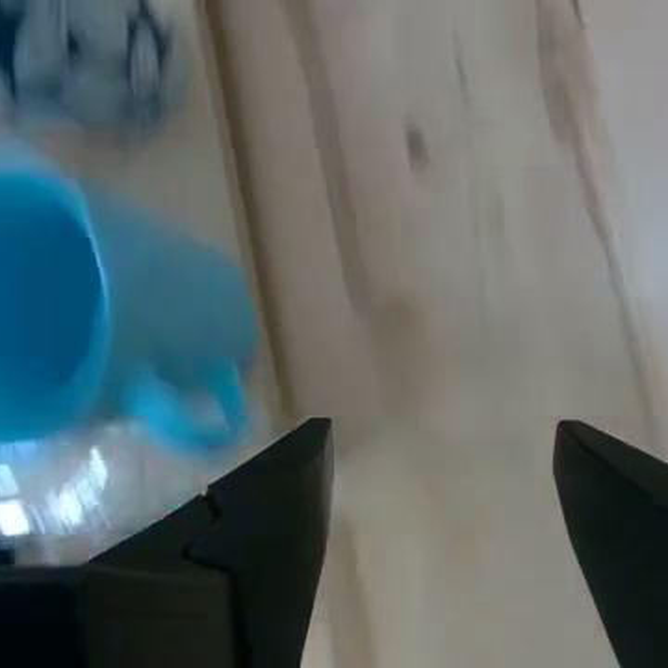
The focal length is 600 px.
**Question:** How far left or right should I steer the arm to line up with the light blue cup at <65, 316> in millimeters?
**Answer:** Left 132 mm

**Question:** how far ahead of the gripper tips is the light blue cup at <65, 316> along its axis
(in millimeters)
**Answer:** 116 mm

